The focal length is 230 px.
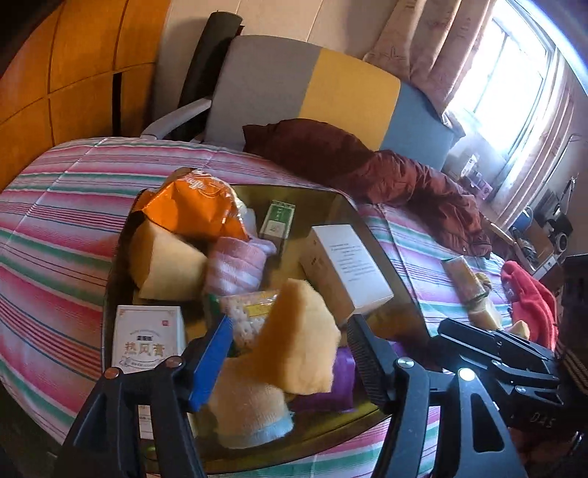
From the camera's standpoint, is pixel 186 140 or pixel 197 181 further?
pixel 186 140

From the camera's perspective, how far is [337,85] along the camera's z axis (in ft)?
2.317

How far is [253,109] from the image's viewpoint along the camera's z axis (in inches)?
30.58

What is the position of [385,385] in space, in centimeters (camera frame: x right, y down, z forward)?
(3.4, 4.5, 6.5)

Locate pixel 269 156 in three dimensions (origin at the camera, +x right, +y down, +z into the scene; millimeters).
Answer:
(-39, -205, 428)

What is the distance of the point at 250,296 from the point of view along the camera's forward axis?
18.0cm

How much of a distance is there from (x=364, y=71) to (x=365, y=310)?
0.976m

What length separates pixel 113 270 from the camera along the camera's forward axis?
0.478ft

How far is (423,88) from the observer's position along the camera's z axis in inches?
26.93

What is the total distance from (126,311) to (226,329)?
0.288ft

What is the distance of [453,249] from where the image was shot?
439mm

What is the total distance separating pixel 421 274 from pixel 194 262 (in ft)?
1.115

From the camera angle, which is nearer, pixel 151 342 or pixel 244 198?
pixel 151 342

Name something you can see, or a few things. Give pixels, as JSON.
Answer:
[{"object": "sponge", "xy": [297, 341]}]

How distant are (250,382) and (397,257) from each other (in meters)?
0.298

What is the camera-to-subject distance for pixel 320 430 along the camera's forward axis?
6.07 inches

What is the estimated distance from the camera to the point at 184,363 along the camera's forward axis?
74mm

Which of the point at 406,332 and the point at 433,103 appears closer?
the point at 406,332
